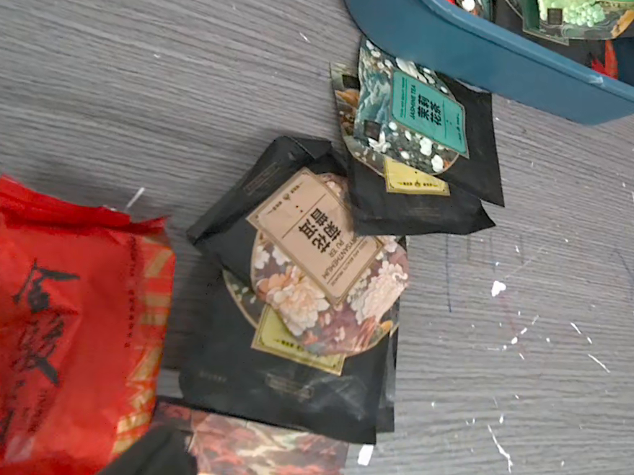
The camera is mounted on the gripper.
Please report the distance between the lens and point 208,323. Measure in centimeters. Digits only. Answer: 19
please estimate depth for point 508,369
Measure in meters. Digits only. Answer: 0.26
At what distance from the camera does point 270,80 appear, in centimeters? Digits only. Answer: 23
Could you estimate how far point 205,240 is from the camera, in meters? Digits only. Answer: 0.19
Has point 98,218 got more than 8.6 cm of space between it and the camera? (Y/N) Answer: Y
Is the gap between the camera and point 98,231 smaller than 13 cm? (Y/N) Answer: N
